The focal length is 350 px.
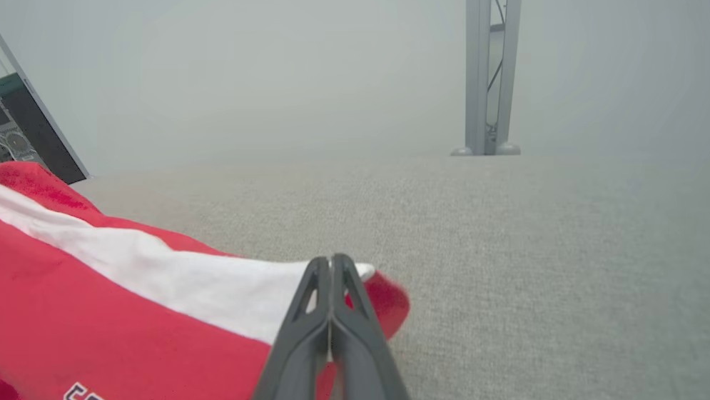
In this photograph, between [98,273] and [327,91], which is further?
[327,91]

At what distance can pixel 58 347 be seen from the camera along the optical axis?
0.129 meters

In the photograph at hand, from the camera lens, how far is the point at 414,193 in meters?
0.308

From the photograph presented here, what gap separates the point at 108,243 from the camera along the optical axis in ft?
0.559

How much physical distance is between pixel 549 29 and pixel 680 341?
1.674 ft

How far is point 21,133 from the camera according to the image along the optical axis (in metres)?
1.290

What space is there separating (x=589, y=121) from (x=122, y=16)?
85.0cm

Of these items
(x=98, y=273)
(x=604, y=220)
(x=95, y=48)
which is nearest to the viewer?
(x=98, y=273)

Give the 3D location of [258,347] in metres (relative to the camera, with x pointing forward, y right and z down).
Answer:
(0.126, -0.037, 0.056)

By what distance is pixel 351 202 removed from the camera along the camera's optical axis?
1.009 feet

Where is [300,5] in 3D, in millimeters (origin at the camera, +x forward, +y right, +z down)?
(592, -91, -314)

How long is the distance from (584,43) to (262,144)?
0.571 metres

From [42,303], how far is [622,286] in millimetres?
287

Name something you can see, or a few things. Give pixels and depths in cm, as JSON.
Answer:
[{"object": "garment", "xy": [83, 307], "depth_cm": 14.3}]

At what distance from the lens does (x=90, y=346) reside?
0.423ft

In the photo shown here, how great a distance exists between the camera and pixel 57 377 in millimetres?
121

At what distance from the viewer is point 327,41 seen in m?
0.612

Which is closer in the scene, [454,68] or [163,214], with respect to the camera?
[163,214]
